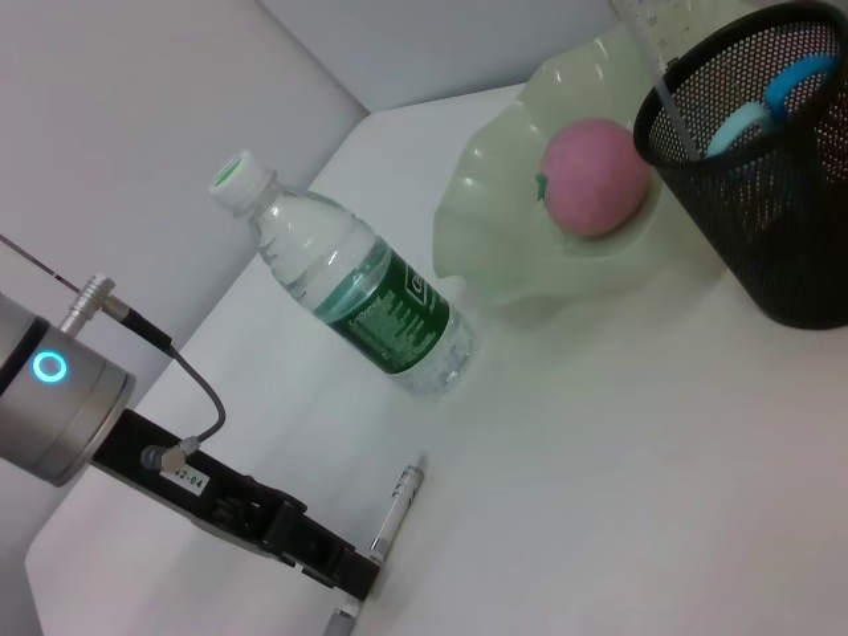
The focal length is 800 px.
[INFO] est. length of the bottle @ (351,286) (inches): 7.1
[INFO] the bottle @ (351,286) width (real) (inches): 2.3
